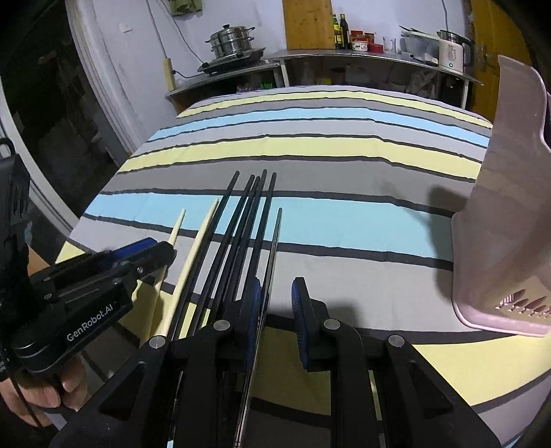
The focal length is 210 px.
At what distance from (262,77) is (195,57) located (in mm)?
717

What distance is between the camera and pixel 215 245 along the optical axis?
0.162 m

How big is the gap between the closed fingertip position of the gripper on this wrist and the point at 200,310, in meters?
0.053

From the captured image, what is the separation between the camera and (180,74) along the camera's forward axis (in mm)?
1042

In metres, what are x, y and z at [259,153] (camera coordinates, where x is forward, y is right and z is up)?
(0.228, -0.016, 0.088)

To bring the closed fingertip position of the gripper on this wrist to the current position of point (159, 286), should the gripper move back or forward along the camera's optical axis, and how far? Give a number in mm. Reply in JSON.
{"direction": "forward", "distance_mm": 19}

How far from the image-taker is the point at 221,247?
15.8 centimetres

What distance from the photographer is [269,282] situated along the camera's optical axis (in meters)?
0.133

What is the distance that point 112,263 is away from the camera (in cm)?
12.9

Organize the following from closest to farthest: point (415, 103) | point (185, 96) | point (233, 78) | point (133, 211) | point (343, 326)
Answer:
point (343, 326) → point (133, 211) → point (415, 103) → point (233, 78) → point (185, 96)

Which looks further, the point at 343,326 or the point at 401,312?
the point at 401,312

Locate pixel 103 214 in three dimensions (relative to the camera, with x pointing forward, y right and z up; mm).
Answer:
(238, -252, 25)

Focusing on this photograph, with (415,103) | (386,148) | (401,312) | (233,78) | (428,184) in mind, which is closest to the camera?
(401,312)

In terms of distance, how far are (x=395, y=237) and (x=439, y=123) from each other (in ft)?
0.871

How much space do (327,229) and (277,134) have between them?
160 mm

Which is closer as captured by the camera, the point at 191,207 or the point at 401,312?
the point at 401,312

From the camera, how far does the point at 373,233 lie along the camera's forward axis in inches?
5.44

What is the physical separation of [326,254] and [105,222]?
28.3cm

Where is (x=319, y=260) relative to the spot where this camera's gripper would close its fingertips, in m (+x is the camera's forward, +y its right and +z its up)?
(0.006, 0.028, 0.017)

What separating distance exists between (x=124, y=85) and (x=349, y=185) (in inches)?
50.05

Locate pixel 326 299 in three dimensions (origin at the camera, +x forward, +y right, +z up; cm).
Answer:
(11.8, 3.1, -4.0)

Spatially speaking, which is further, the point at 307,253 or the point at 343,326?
the point at 307,253

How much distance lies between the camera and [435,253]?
11.7 centimetres

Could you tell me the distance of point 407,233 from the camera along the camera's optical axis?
131 mm

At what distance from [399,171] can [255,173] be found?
5.63 inches

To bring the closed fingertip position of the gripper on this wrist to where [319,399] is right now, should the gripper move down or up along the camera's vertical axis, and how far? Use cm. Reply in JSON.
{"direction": "down", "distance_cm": 5.2}

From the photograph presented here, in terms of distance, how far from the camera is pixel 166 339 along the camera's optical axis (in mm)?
63
